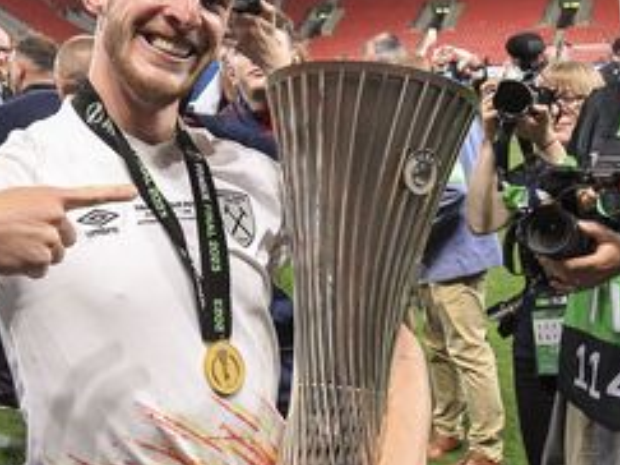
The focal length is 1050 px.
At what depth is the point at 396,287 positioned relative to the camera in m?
1.26

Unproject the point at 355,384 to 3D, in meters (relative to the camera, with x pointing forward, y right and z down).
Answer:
(1.28, 0.05, 0.18)

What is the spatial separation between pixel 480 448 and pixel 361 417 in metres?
4.25

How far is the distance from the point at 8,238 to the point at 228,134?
2.31 ft

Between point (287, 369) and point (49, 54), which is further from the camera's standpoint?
point (49, 54)

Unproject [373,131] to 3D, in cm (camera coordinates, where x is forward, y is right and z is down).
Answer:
(117, 7, -11)

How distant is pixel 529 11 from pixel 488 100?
42.4 metres

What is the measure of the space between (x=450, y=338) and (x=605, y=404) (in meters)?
2.81

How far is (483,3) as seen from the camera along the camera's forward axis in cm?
4553

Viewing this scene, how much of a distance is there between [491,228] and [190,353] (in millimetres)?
1870

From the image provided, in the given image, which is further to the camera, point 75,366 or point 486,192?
point 486,192

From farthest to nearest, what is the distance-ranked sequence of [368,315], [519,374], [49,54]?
[49,54] > [519,374] > [368,315]

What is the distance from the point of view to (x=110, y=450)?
141 centimetres

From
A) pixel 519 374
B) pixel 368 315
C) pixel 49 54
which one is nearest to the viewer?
pixel 368 315

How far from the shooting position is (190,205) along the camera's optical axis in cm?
152

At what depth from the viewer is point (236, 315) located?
1.53m

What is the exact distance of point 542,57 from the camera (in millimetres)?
3069

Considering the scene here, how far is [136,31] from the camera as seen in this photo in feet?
4.71

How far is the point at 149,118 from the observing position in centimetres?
153

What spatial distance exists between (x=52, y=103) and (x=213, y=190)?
220cm

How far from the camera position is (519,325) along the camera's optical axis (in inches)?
142

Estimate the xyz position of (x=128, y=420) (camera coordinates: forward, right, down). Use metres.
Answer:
(1.41, -0.25, 0.26)

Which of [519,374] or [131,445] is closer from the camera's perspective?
[131,445]
